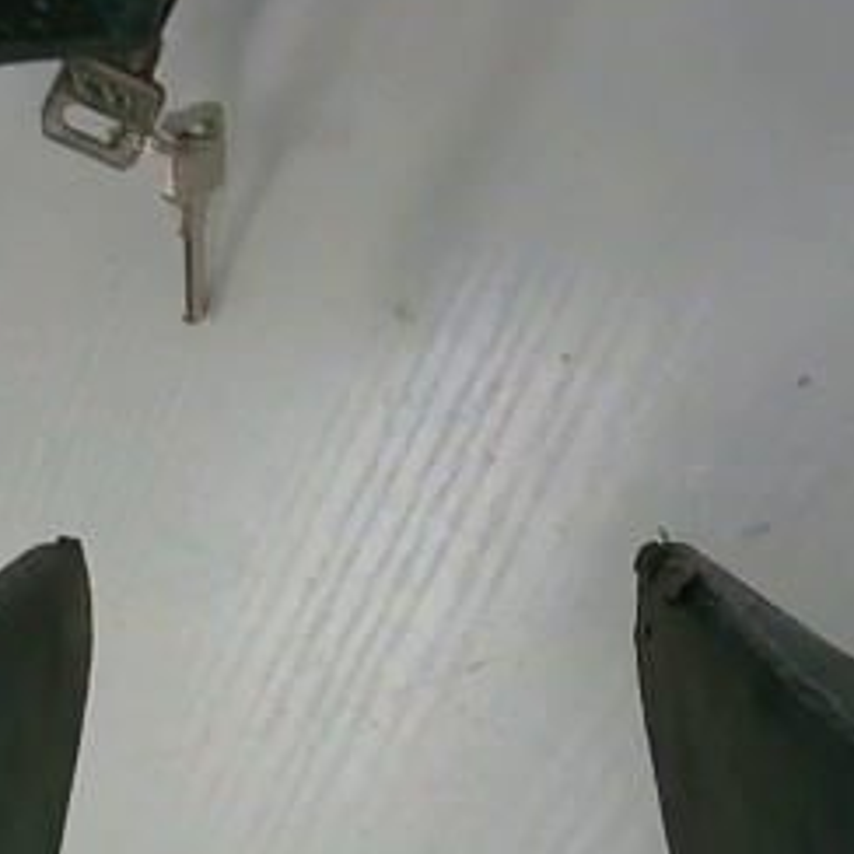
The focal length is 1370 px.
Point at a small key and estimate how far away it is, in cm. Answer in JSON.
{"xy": [187, 138], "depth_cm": 25.9}
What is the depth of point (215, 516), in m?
0.259
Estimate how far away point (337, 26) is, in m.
0.251
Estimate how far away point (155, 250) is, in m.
0.265
